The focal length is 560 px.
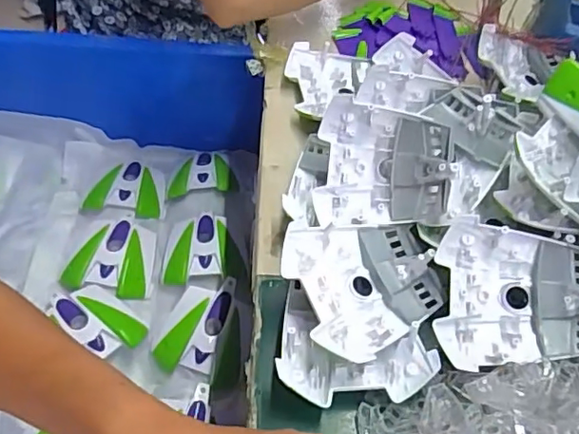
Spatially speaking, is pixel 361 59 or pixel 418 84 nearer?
pixel 418 84

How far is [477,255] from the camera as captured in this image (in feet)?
1.29

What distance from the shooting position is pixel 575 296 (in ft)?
1.23

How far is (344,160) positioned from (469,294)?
0.14 meters

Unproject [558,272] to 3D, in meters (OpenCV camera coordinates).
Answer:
(0.185, 0.038, 0.383)

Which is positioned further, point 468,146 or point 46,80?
point 46,80

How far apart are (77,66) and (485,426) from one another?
59.3 cm

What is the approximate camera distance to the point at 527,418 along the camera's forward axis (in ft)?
1.07

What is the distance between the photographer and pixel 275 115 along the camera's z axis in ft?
1.76

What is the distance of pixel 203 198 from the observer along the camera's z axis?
28.34 inches

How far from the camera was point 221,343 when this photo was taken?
1.874ft

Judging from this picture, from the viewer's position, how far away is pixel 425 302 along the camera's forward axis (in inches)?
15.77

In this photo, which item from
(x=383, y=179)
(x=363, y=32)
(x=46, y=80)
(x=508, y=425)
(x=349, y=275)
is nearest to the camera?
(x=508, y=425)

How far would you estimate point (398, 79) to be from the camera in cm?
46.0

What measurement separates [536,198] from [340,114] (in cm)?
16.3

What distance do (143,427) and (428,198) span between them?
266 millimetres

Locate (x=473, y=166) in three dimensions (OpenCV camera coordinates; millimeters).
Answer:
(144, -39, 436)

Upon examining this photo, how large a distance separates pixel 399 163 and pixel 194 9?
0.44 m

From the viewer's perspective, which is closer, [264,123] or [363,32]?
[264,123]

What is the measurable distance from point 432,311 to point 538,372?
78mm

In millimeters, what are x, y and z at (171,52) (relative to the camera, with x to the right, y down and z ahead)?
(-136, -190, 655)

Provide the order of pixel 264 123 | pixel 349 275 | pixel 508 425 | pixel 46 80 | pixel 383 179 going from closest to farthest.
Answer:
pixel 508 425
pixel 349 275
pixel 383 179
pixel 264 123
pixel 46 80

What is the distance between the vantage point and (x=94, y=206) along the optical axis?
0.69 metres
